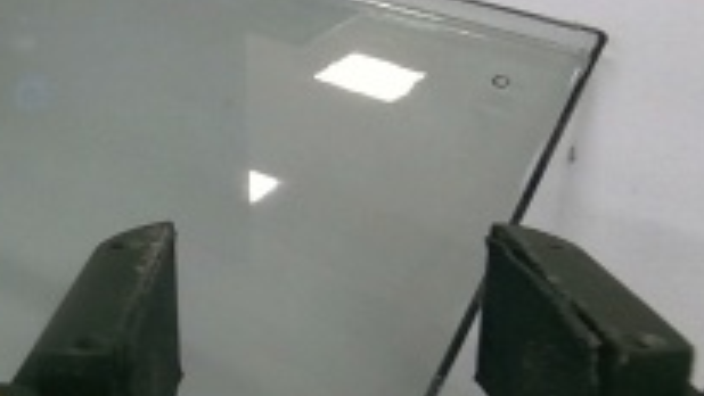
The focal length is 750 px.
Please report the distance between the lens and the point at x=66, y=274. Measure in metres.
0.151 m.
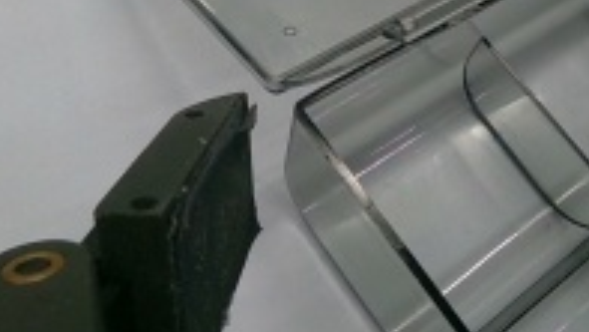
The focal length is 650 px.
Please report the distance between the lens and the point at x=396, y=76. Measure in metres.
0.179 m.
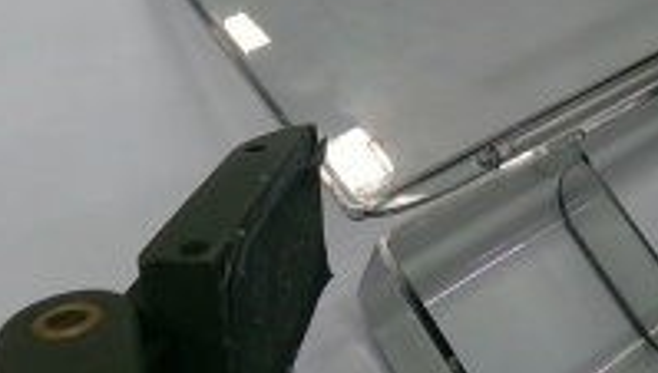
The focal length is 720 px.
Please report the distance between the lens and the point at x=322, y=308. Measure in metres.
0.173 m.
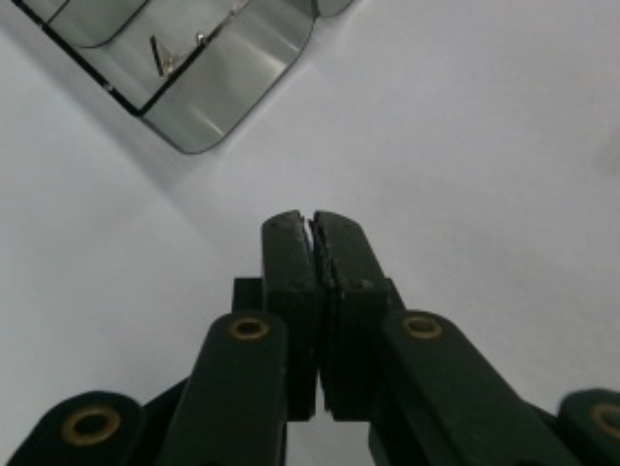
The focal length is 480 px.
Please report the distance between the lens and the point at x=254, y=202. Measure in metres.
0.155 m.
